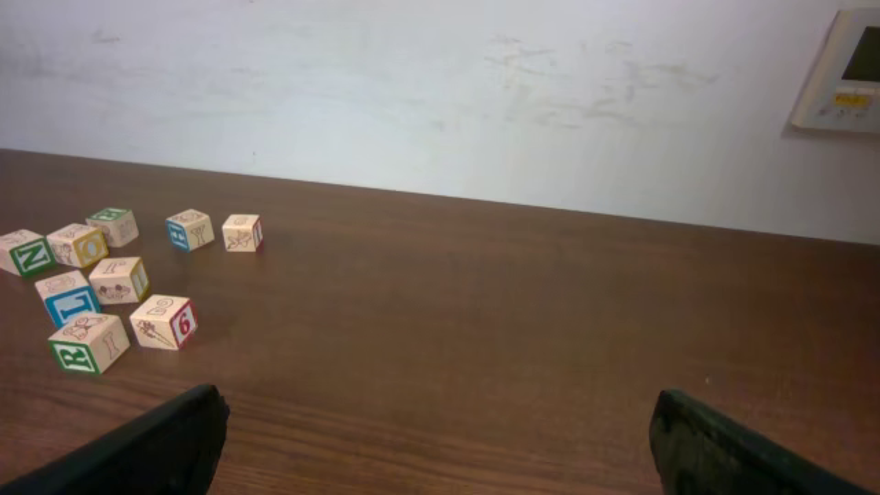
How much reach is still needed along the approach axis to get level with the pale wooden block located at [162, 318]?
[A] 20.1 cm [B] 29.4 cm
A

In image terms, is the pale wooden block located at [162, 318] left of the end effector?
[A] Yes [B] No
A

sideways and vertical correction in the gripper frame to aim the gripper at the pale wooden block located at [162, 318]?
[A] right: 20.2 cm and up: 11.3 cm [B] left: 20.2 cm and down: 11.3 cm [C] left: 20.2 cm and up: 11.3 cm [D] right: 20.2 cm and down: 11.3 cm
B

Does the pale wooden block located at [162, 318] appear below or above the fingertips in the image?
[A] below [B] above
B

